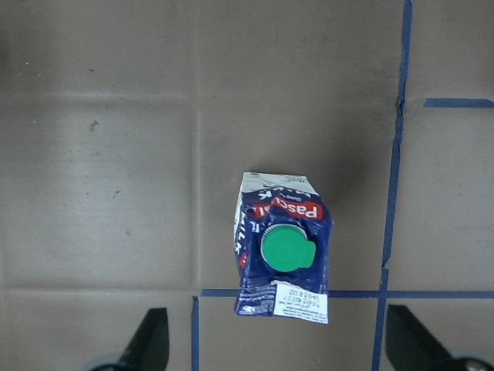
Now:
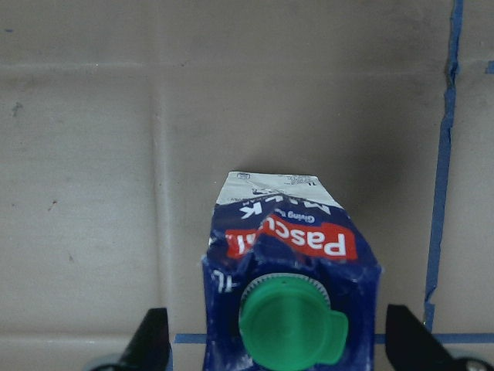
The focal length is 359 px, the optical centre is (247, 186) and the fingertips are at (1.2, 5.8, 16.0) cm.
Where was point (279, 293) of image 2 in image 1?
[282, 233]
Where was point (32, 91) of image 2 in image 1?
[106, 113]
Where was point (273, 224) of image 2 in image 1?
[279, 201]
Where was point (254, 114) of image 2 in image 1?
[263, 132]
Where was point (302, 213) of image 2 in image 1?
[294, 196]
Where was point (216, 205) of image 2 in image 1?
[242, 192]
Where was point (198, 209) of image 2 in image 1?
[221, 198]
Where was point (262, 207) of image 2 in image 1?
[271, 193]
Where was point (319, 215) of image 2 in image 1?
[303, 197]
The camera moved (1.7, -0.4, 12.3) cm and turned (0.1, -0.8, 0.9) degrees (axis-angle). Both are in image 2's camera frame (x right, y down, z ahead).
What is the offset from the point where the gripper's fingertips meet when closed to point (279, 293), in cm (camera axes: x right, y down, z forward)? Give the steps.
In image 1: (282, 233)
Lens distortion: small
With the camera's turn undone = (282, 233) rotated by (-0.1, 0.8, -0.9) degrees = (288, 233)
Disparity in y = 233 − 293 = -60 px
Pixels from centre = 233 − 186 = 47 px
Depth = (focal length × move down − pixels from centre × move ahead) ÷ disparity = (359 × (-0.4) − 47 × 12.3) ÷ (-60) = (-143.6 − 578.1) ÷ (-60) = -721.7 ÷ (-60) = 12.0 cm
Right of the camera = (x − centre x) × depth ÷ focal length = (279 − 247) × 12.0 ÷ 359 = 1.1 cm
Down from the camera = (y − centre y) × depth ÷ focal length = (293 − 186) × 12.0 ÷ 359 = 3.6 cm
Offset = (right, down, depth) − fingertips = (1.1, 3.6, 12.0) − (1.2, 5.8, 16.0) = (-0.1, -2.2, -4.0) cm
Would the fingertips close on that exact spot? no
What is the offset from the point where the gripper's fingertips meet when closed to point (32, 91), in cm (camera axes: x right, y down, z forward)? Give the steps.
In image 1: (106, 113)
Lens distortion: small
With the camera's turn undone = (106, 113) rotated by (-0.1, 0.8, -0.9) degrees = (111, 116)
Disparity in x = 111 − 32 = 79 px
Pixels from centre = 111 − 247 = -136 px
Depth = (focal length × move right − pixels from centre × move ahead) ÷ disparity = (359 × 1.7 − (-136) × 12.3) ÷ 79 = (610.3 − (-1672.8)) ÷ 79 = 2283.1 ÷ 79 = 28.9 cm
Right of the camera = (x − centre x) × depth ÷ focal length = (32 − 247) × 28.9 ÷ 359 = -17.3 cm
Down from the camera = (y − centre y) × depth ÷ focal length = (91 − 186) × 28.9 ÷ 359 = -7.6 cm
Offset = (right, down, depth) − fingertips = (-17.3, -7.6, 28.9) − (1.2, 5.8, 16.0) = (-18.5, -13.4, 12.9) cm
Would the fingertips close on that exact spot? no
